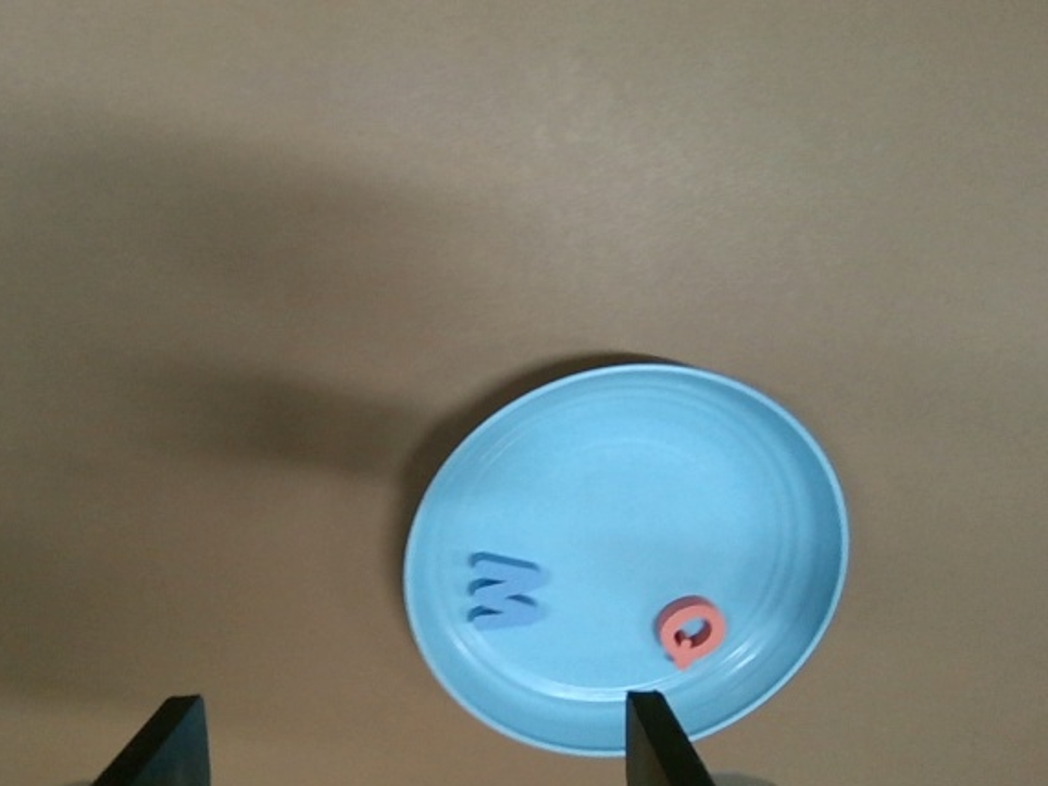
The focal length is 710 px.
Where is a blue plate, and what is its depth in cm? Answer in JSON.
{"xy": [646, 494], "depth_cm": 32.3}
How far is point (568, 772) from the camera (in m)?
0.379
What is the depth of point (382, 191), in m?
0.280
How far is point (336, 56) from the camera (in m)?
0.263
